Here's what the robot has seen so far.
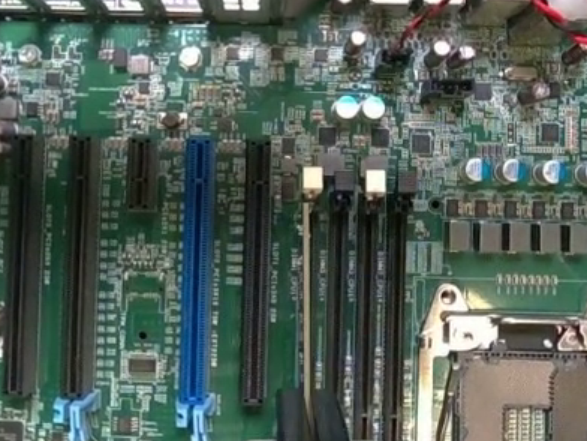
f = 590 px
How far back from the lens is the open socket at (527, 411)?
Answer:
Approx. 21 cm
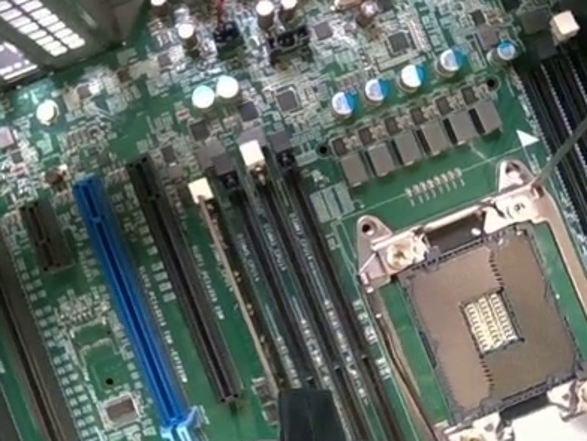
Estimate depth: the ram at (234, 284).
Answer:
Approx. 21 cm
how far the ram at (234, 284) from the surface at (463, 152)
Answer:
Approx. 10 cm
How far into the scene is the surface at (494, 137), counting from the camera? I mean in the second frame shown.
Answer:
Approx. 22 cm
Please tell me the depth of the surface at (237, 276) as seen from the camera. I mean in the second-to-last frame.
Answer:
Approx. 21 cm
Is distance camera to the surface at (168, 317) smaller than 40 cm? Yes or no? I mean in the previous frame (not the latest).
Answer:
Yes
